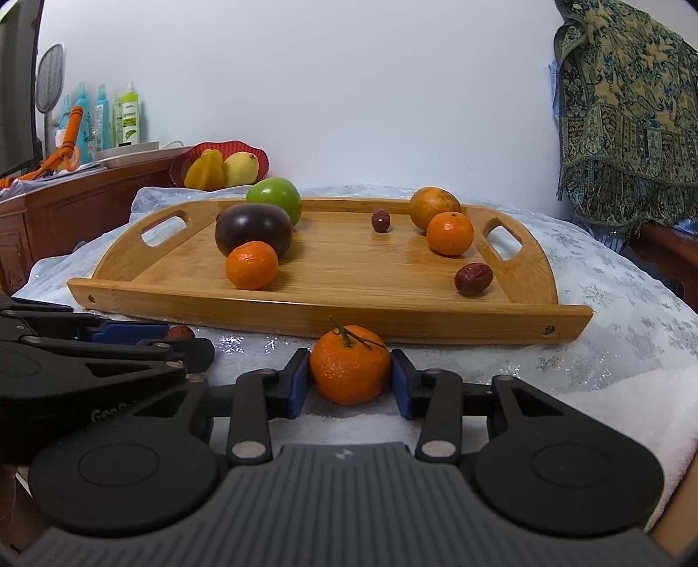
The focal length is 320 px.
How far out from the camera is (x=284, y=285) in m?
0.230

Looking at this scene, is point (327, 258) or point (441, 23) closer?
point (327, 258)

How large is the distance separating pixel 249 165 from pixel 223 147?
194mm

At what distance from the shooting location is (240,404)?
76 mm

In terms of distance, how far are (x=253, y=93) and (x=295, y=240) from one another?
605mm

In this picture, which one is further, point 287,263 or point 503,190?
point 503,190

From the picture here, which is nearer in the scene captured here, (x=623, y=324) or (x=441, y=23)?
(x=623, y=324)

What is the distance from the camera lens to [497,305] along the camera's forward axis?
0.168 meters

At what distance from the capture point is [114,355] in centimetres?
9.4

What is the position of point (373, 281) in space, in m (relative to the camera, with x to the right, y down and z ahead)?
(0.020, 0.003, 0.236)

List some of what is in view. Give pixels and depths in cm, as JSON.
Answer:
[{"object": "stemmed mandarin", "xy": [350, 364], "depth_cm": 12.3}]

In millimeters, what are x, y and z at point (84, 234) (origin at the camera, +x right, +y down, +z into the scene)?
(-442, -73, 414)

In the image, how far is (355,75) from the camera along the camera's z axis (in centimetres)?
65.6

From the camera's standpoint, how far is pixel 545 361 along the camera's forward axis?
0.164 m

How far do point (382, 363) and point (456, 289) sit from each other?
0.391ft

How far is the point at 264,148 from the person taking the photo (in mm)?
754

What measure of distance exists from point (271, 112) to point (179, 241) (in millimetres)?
547

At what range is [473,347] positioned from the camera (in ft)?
0.586
